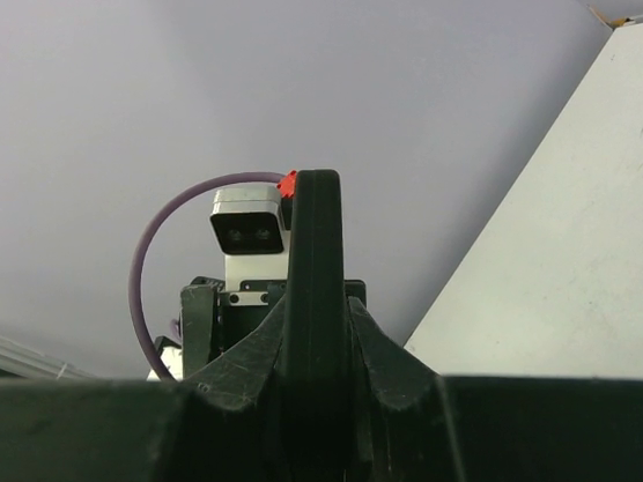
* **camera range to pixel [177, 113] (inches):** 28.8
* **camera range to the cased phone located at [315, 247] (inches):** 4.1
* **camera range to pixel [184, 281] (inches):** 32.2
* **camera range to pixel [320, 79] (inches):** 29.8
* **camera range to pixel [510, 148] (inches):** 33.8
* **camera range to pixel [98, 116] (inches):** 28.0
